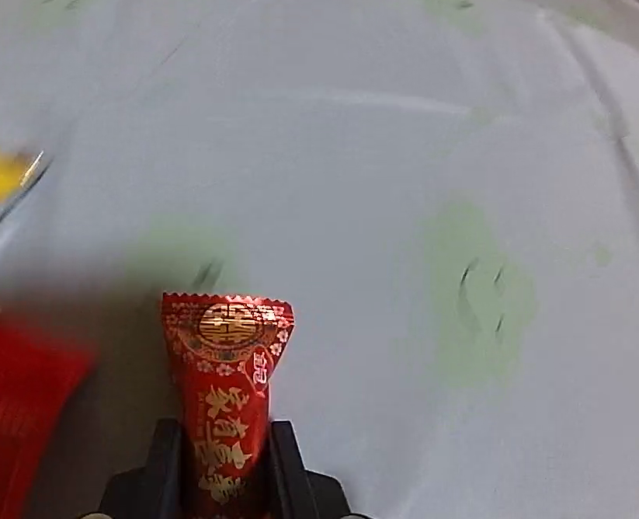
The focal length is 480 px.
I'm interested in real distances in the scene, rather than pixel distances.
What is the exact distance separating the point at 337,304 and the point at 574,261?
105 mm

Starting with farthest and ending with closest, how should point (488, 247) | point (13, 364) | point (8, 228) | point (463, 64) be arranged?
point (463, 64)
point (488, 247)
point (8, 228)
point (13, 364)

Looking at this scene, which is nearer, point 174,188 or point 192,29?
point 174,188

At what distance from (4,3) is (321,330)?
261mm

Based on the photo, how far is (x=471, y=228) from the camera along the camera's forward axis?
0.176 m

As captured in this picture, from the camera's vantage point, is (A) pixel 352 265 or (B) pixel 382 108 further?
(B) pixel 382 108

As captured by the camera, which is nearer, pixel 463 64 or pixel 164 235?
pixel 164 235

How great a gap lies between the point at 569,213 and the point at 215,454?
6.84 inches

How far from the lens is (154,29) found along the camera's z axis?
0.669 ft

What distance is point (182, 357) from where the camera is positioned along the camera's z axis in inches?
4.43

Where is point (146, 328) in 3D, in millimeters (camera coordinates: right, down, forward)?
(-53, 21, 139)

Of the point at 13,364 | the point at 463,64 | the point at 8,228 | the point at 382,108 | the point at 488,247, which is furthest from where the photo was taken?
the point at 463,64

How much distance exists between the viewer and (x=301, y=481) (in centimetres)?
9.1

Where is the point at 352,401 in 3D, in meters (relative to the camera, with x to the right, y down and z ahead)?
(0.011, 0.042, 0.139)

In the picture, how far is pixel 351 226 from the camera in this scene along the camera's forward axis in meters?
0.167

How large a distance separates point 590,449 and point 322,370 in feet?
0.344

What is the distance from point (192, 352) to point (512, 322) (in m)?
0.112

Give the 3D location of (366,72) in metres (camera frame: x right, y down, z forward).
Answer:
(0.024, -0.085, 0.207)

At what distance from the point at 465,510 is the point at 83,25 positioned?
26.5 centimetres

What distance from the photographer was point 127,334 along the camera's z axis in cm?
13.7

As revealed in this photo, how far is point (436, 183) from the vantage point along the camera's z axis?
0.183 meters

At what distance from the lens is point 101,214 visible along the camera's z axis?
6.07 inches

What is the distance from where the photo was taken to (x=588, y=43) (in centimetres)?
26.8
